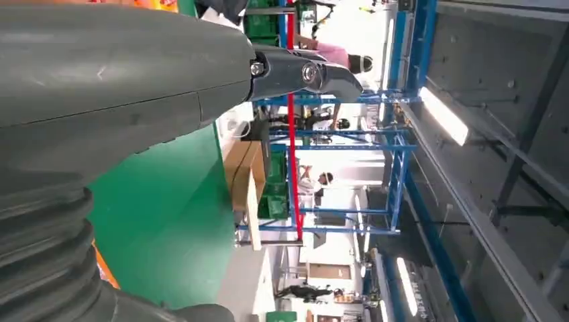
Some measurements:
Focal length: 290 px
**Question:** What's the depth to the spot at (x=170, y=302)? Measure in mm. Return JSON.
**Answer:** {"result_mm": 703}

